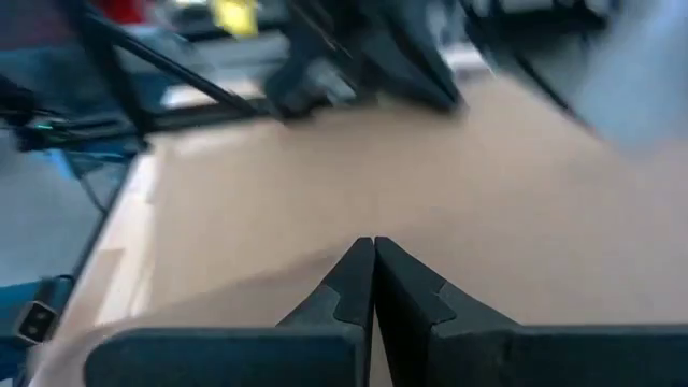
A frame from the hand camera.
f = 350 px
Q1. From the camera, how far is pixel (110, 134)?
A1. around 0.730 m

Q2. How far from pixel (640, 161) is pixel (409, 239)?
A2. around 0.379 m

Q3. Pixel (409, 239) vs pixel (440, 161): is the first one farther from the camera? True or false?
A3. false

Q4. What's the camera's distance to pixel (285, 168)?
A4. around 0.604 m

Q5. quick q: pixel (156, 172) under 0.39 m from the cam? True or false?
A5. false

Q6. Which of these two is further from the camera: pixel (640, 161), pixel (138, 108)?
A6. pixel (138, 108)

